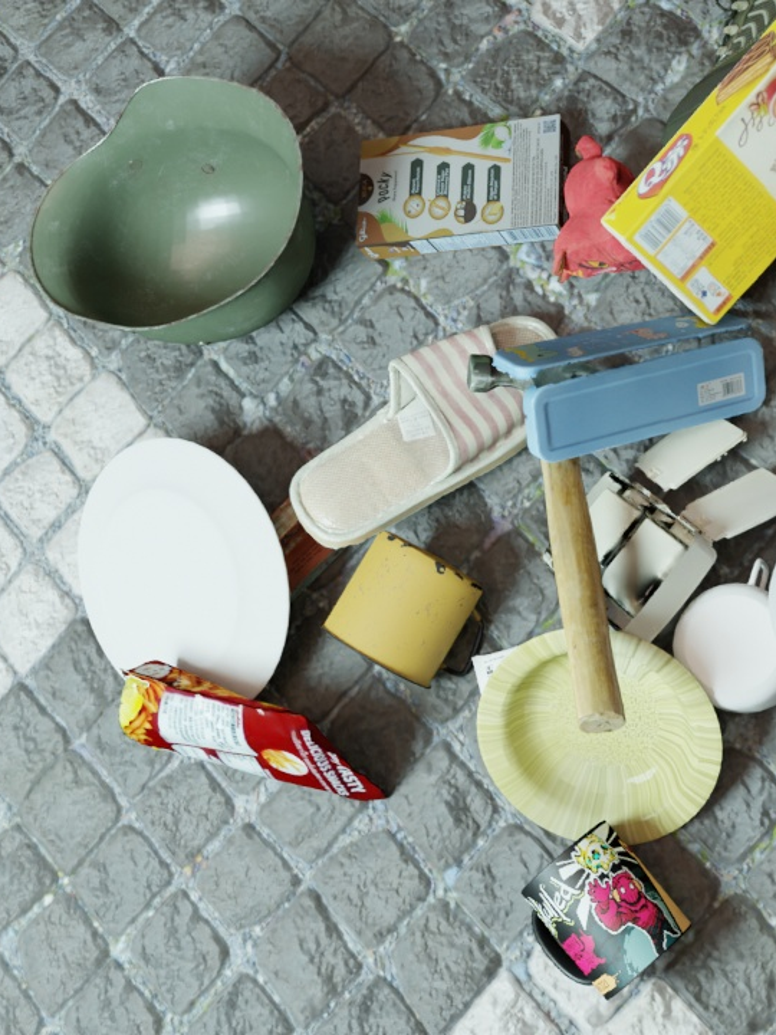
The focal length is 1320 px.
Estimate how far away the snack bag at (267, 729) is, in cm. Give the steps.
Opposite edges: (119, 705), (384, 794)
Physical size parallel to the image plane ~ 22.4 cm
Size in pixels = sqrt((384 - 119)**2 + (794 - 705)**2) = 280 px
Distance = focal length * physical size / size in pixels = 1320 * 22.4 / 280 = 105.6 cm
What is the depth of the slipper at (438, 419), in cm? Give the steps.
Opposite edges: (290, 485), (555, 336)
Physical size parallel to the image plane ~ 24.8 cm
Size in pixels = sqrt((555 - 290)**2 + (485 - 336)**2) = 304 px
Distance = focal length * physical size / size in pixels = 1320 * 24.8 / 304 = 107.7 cm
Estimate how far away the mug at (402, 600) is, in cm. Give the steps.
Opposite edges: (349, 578), (458, 641)
Physical size parallel to the image plane ~ 10.1 cm
Size in pixels = sqrt((458 - 349)**2 + (641 - 578)**2) = 126 px
Distance = focal length * physical size / size in pixels = 1320 * 10.1 / 126 = 105.8 cm
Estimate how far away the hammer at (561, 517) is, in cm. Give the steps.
Opposite edges: (489, 355), (611, 730)
Physical size parallel to the image plane ~ 29.1 cm
Size in pixels = sqrt((611 - 489)**2 + (730 - 355)**2) = 394 px
Distance = focal length * physical size / size in pixels = 1320 * 29.1 / 394 = 97.5 cm
